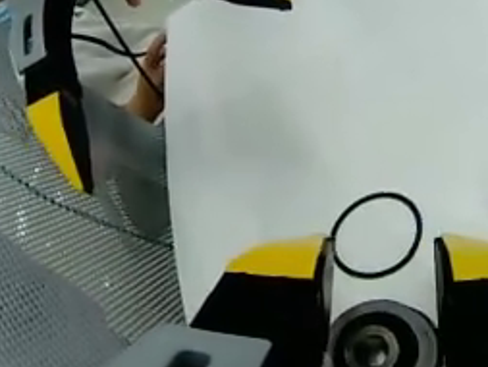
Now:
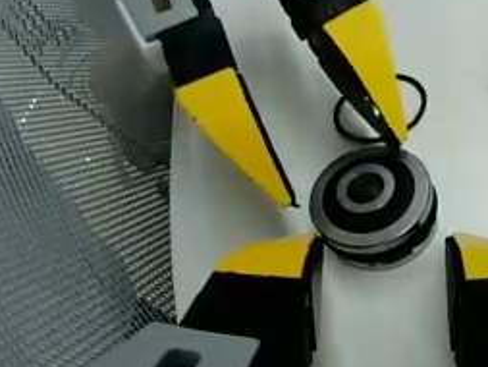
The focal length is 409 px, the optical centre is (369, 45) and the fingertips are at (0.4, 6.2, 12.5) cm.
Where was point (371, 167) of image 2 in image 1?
[375, 328]
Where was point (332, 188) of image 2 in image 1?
[341, 346]
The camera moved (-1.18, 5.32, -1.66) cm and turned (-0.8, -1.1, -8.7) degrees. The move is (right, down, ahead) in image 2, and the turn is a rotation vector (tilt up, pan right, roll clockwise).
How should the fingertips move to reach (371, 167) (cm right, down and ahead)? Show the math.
In image 1: (375, 328)
Lens distortion: too large to triangulate
Estimated depth ≈ 13.2 cm
Right of the camera ≈ 0.0 cm
Down from the camera ≈ 4.1 cm
Offset = (right, down, depth) − fingertips = (0.0, 4.1, 13.2) − (0.4, 6.2, 12.5) = (-0.4, -2.1, 0.7) cm
Would closing now pinch that exact spot? no
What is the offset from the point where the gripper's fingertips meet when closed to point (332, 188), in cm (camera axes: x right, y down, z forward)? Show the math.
In image 1: (341, 346)
Lens distortion: too large to triangulate
Estimated depth ≈ 13.1 cm
Right of the camera ≈ -1.2 cm
Down from the camera ≈ 4.8 cm
Offset = (right, down, depth) − fingertips = (-1.2, 4.8, 13.1) − (0.4, 6.2, 12.5) = (-1.6, -1.4, 0.6) cm
Would closing now pinch that exact spot? maybe
